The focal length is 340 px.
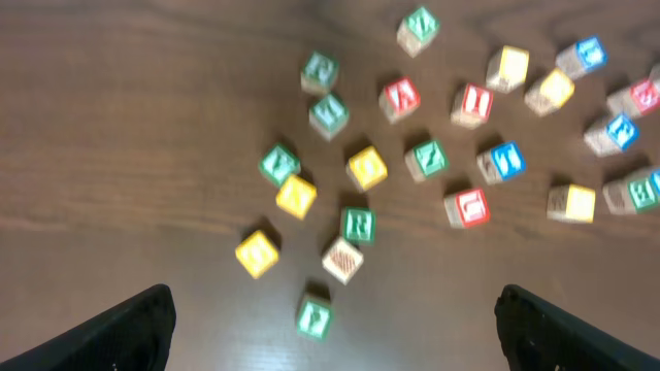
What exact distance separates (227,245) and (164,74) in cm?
19.5

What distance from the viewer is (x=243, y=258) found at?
31.2 cm

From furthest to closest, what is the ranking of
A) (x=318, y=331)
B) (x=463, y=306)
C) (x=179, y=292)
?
1. (x=463, y=306)
2. (x=179, y=292)
3. (x=318, y=331)

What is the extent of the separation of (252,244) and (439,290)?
201 millimetres

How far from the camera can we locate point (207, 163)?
349 millimetres

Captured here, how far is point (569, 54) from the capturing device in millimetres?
374

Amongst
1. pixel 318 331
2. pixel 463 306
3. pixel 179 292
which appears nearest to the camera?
pixel 318 331

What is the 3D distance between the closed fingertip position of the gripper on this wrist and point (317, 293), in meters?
0.26

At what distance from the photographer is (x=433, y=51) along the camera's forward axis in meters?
0.39

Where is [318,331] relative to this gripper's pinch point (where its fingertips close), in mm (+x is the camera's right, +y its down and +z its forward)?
(-12, 102, 216)

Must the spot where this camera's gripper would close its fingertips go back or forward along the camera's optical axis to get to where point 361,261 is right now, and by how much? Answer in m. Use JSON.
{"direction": "forward", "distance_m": 0.227}

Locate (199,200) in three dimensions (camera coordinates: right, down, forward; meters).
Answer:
(-0.137, 0.015, 0.344)

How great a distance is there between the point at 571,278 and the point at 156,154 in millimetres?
469

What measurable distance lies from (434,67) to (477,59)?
54 millimetres

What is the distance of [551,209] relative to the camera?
1.202 ft

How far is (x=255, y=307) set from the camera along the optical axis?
1.105 ft

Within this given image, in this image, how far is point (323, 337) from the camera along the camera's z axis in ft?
1.02

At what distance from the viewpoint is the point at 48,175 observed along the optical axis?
33.5 cm

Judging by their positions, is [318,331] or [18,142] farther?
[18,142]

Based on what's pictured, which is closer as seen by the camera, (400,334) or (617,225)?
(400,334)

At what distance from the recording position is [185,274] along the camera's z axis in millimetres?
335

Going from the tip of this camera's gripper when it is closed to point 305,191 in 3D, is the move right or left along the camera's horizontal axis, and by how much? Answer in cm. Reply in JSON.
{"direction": "left", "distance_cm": 2.5}

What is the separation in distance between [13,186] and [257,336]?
0.29 meters

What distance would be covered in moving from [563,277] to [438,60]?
0.28 meters

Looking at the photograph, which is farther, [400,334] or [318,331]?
[400,334]

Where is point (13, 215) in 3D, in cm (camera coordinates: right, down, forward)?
(-31.5, 3.0, 32.8)

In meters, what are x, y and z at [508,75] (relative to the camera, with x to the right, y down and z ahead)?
(0.189, -0.118, 0.357)
